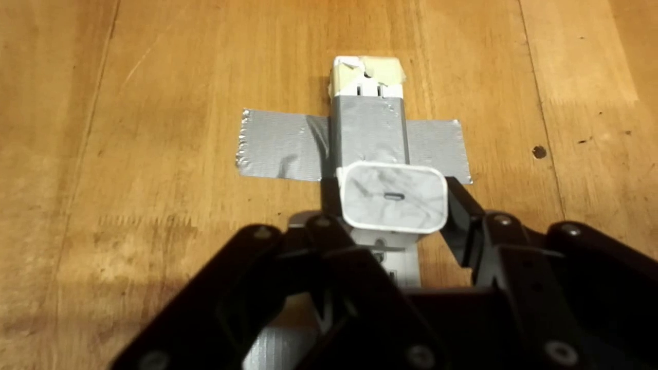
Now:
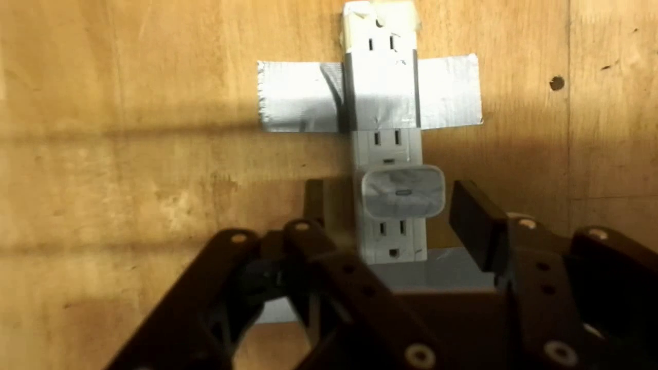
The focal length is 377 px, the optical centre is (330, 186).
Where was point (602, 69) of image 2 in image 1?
[579, 142]
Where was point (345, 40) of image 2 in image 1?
[333, 88]
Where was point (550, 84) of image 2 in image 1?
[533, 152]
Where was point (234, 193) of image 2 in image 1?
[192, 241]
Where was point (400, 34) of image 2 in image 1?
[387, 84]
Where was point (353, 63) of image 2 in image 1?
[341, 105]
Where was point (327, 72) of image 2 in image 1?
[313, 124]
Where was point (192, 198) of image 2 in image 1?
[138, 243]
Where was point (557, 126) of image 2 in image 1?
[547, 192]
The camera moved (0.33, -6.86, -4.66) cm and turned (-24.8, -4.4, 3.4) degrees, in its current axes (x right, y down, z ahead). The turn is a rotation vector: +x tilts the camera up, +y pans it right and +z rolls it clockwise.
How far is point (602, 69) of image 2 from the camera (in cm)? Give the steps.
In image 1: (579, 142)
Lens distortion: small
Corrected for the turn = (579, 142) rotated by (24.8, 4.4, -3.4) degrees = (665, -75)
Parallax in y = -75 - 69 = -144 px
Pixels from centre = -75 - 186 = -261 px
Depth = (focal length * move down - pixels from centre * move ahead) / parallax = (377 * (-6.86) - (-261) * (-4.66)) / (-144) = (-2586.22 - 1216.26) / (-144) = -3802.48 / (-144) = 26.4 cm
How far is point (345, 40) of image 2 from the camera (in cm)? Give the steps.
In image 1: (333, 88)
Lens distortion: small
Corrected for the turn = (333, 88) rotated by (24.8, 4.4, -3.4) degrees = (354, -125)
Parallax in y = -125 - 40 = -165 px
Pixels from centre = -125 - 186 = -311 px
Depth = (focal length * move down - pixels from centre * move ahead) / parallax = (377 * (-6.86) - (-311) * (-4.66)) / (-165) = (-2586.22 - 1449.26) / (-165) = -4035.48 / (-165) = 24.5 cm
